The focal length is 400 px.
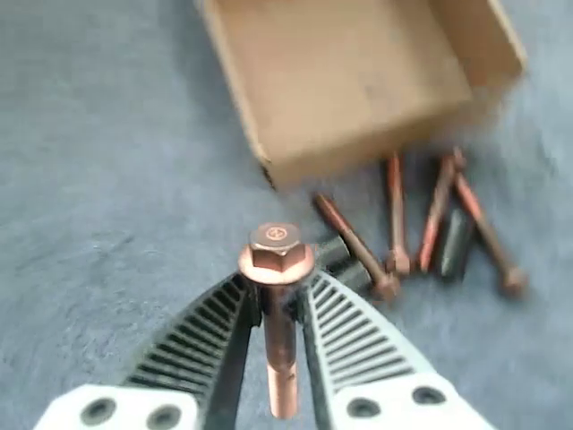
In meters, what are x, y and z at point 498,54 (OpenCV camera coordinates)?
(0.122, -0.094, 0.235)

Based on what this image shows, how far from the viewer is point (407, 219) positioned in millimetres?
251

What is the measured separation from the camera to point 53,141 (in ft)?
0.968

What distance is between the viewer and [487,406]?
220 mm

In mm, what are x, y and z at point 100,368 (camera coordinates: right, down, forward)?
(-114, 93, 248)

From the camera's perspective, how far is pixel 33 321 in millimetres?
261

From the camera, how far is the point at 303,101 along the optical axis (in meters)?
0.275

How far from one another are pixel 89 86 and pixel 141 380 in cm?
28.1

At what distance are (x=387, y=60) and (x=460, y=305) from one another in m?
0.165

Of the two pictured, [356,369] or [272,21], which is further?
[272,21]

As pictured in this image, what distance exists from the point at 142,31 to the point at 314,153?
7.35 inches

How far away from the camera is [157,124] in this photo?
28.8 cm

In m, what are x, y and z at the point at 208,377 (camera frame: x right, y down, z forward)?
(-0.017, 0.034, 0.086)

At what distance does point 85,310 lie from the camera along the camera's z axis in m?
0.259

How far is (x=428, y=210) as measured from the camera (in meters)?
0.250

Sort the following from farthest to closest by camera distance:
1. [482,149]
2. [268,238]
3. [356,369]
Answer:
[482,149] → [268,238] → [356,369]

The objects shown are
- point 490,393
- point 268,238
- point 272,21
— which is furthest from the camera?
point 272,21

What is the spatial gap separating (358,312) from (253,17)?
0.856 feet

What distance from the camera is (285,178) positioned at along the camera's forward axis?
244 millimetres

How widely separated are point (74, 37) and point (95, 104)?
6.4cm

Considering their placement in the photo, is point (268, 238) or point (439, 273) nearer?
point (268, 238)

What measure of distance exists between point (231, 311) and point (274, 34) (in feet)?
0.786
